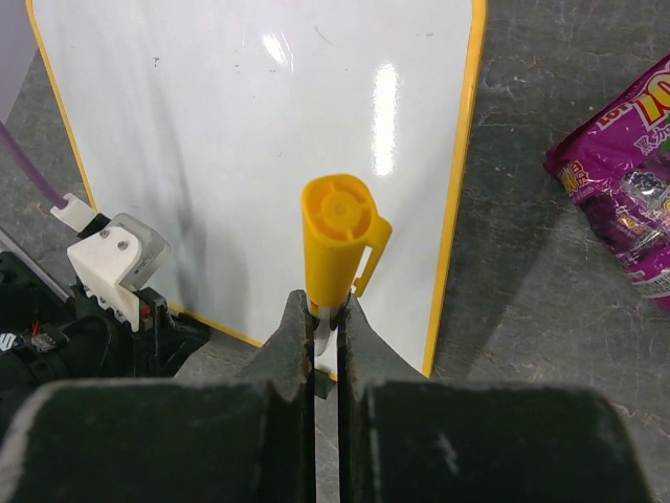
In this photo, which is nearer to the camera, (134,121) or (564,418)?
(564,418)

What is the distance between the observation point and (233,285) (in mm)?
339

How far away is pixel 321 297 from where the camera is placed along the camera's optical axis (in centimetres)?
10.5

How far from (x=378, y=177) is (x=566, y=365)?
198 millimetres

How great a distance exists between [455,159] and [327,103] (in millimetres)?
76

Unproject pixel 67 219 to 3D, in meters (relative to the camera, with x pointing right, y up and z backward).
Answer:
(-0.175, 0.021, -0.266)

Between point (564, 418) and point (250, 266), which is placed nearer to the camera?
point (564, 418)

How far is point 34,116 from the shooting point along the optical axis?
0.582 m

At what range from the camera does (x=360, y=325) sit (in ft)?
0.358

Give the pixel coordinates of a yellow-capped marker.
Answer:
(337, 236)

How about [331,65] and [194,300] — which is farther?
[194,300]

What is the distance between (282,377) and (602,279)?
0.292m

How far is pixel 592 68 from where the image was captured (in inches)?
12.02

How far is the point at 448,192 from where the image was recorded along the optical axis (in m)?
0.211

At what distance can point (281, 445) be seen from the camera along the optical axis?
0.054 metres

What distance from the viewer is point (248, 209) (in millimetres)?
291

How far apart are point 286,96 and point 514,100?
197 millimetres

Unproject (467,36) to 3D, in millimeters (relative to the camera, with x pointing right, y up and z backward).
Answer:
(59, 94, -177)
